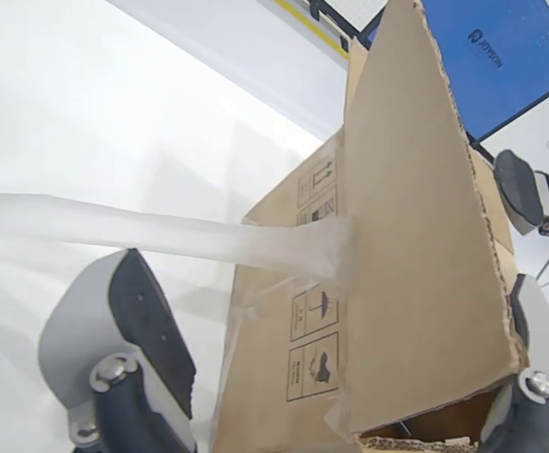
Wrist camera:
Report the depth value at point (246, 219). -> 39.4 centimeters.
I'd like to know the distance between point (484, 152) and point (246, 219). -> 335.4 centimeters.
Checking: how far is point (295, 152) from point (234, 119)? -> 9.5 centimeters.
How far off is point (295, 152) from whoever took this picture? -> 52.6 centimeters.
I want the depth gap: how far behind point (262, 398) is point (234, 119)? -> 23.7 centimeters.
